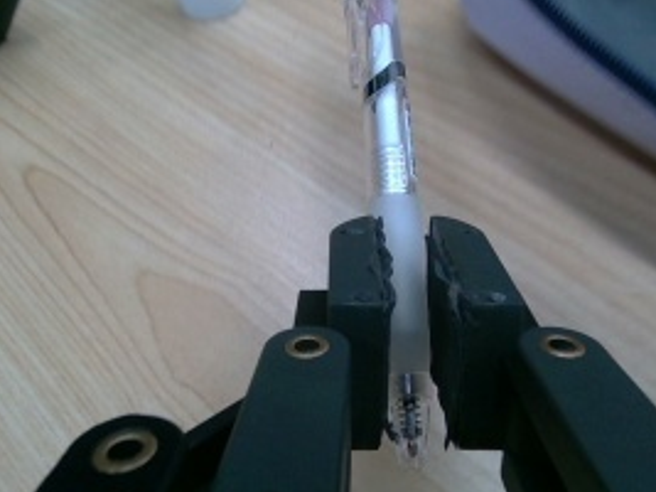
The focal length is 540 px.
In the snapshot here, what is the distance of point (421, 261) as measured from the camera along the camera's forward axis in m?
0.097

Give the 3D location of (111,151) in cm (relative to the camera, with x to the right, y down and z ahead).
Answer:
(-6.9, -3.1, 17.6)

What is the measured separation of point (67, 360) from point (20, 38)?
0.140 metres

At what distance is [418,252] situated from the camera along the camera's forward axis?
98 mm

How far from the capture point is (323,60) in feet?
0.625

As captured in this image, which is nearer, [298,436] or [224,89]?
[298,436]

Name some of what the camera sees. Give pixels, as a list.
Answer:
- clear ballpoint pen (386, 126)

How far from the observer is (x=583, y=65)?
0.457 ft

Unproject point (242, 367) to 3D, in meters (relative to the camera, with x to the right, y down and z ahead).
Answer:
(-0.021, 0.030, 0.134)

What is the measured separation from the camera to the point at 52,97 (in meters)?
0.191

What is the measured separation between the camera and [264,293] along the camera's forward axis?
0.472 feet

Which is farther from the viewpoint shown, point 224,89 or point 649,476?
point 224,89

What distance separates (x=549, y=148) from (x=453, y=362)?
0.356 ft

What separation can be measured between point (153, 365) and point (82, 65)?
123mm

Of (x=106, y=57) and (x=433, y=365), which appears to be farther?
(x=106, y=57)

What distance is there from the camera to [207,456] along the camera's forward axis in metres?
0.064

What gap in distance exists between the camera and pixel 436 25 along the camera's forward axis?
7.75 inches

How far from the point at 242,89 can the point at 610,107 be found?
0.384 ft
